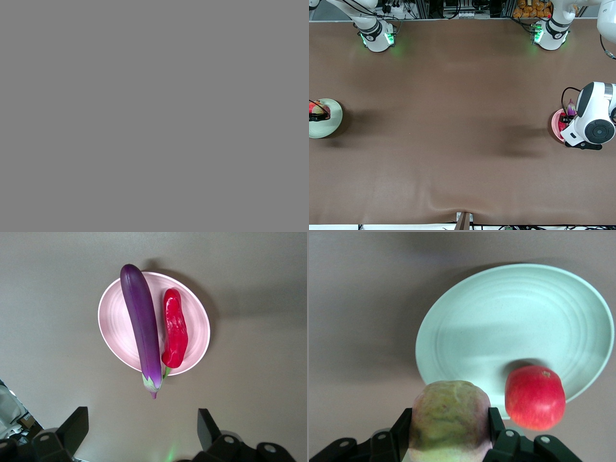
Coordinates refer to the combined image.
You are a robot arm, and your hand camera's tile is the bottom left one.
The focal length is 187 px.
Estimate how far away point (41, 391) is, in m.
0.609
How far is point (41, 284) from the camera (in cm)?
36.0
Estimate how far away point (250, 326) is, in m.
0.287
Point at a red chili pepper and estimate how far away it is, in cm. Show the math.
Pixel: (175, 330)
Edge pixels: (165, 328), (186, 329)
Apparent size = √((186 - 165)² + (329 - 328)²) = 21 px
Real size ≈ 3.3 cm
Distance = focal length × real size / apparent size = 187 × 3.3 / 21 = 29.4 cm
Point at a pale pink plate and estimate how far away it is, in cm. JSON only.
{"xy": [114, 322], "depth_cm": 34.6}
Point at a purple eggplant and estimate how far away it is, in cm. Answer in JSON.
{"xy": [141, 328], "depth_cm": 28.0}
